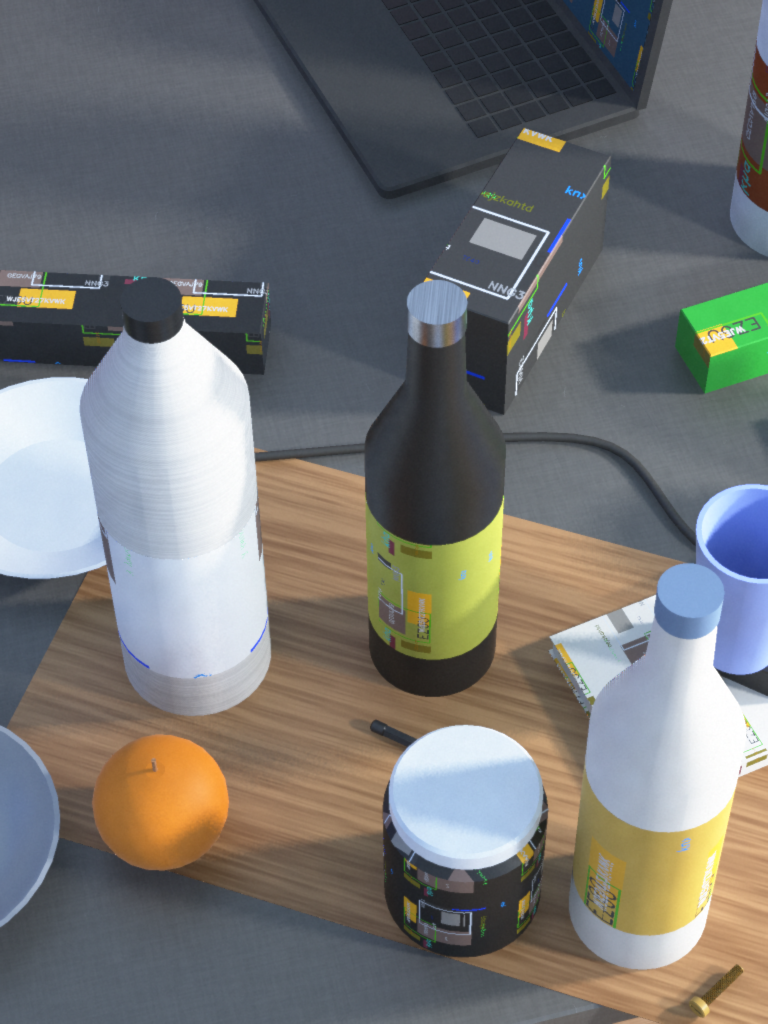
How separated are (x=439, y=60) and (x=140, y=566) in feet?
1.942

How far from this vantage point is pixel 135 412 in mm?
1143

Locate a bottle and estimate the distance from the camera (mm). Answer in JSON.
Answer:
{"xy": [658, 785], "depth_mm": 1088}

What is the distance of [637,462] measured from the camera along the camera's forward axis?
1443 millimetres

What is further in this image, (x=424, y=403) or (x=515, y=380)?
(x=515, y=380)

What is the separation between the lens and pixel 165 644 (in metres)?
1.281

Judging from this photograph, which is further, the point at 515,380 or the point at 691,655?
the point at 515,380

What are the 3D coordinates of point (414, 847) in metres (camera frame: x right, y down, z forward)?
(0.016, 0.172, 1.168)

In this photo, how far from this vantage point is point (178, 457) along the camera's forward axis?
1152 millimetres

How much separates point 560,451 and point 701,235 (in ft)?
0.716

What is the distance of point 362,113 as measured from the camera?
1.633 meters

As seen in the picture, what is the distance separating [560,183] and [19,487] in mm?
399

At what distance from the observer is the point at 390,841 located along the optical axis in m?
1.186

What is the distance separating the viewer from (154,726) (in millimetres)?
1334

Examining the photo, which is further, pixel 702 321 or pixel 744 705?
pixel 702 321

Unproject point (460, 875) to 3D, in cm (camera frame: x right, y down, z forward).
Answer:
(3.9, 18.6, 116.8)

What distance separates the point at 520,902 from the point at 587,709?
16.4cm

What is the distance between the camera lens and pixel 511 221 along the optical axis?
145.9 cm
